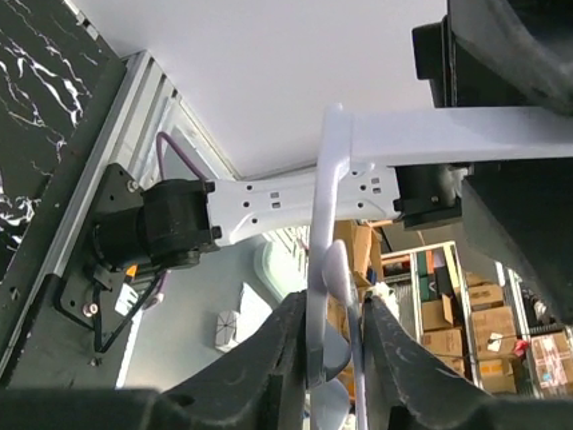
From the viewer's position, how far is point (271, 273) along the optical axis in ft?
2.981

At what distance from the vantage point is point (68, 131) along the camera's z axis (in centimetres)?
60.7

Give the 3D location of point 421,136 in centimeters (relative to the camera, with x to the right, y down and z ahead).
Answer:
(3.0, -1.8, 11.5)

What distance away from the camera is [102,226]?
58.1 cm

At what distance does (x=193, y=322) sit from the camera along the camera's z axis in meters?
0.735

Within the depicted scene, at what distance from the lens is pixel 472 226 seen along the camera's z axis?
0.496 feet

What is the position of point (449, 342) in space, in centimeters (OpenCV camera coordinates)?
(121.7, 95.4, 375.8)

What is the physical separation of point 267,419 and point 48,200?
54.6 centimetres

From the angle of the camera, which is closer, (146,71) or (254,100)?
(146,71)

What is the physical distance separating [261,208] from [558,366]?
11.470 ft

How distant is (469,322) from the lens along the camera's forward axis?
3.751 metres

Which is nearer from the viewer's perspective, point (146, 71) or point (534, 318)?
point (146, 71)

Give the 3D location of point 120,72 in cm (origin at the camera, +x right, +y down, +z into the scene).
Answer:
(-21.9, -18.9, 72.6)

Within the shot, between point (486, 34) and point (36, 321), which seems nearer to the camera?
point (486, 34)

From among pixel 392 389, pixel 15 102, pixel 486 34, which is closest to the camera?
pixel 392 389

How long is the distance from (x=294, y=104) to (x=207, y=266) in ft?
0.963

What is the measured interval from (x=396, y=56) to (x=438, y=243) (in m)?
3.816

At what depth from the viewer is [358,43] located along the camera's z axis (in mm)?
750

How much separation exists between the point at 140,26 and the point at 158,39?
0.094 ft

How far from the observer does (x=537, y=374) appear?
10.928ft

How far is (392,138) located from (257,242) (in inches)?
33.43

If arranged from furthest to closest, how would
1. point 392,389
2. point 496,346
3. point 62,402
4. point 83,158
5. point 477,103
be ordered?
point 496,346, point 83,158, point 477,103, point 392,389, point 62,402

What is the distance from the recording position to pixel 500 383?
351.3 centimetres
